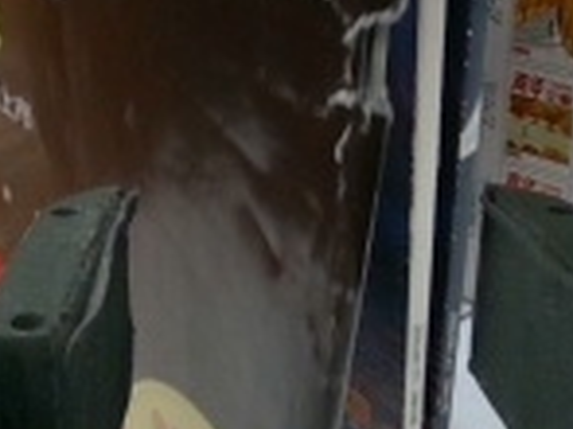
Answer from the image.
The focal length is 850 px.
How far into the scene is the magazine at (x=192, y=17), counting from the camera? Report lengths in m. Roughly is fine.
about 0.12 meters

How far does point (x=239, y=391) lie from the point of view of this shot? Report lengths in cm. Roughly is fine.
about 13 centimeters

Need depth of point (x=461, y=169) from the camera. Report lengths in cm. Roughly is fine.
about 21 centimeters

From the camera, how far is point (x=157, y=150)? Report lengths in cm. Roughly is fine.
about 13 centimeters

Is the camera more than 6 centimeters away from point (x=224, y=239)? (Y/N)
Y

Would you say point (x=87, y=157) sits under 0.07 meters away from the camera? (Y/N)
N

